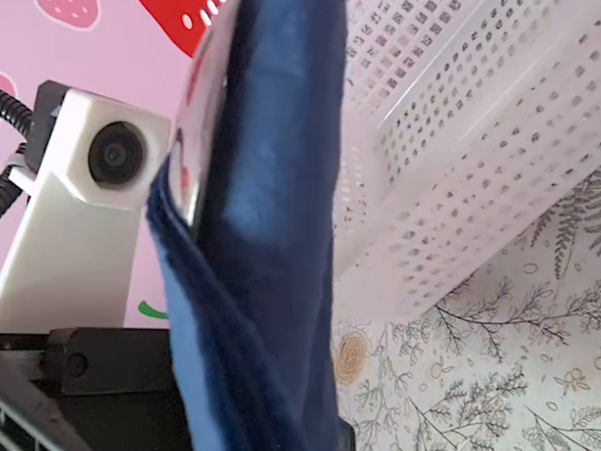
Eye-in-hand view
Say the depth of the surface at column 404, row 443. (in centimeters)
38.7 centimeters.
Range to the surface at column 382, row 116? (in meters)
Approximately 0.551 meters.
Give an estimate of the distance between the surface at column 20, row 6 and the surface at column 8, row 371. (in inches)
Around 23.5 inches, point to point.
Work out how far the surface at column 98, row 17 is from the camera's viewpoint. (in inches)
It's about 26.4 inches away.
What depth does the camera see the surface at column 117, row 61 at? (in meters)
0.680 meters, roughly.
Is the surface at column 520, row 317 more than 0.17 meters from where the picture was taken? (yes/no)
Yes.
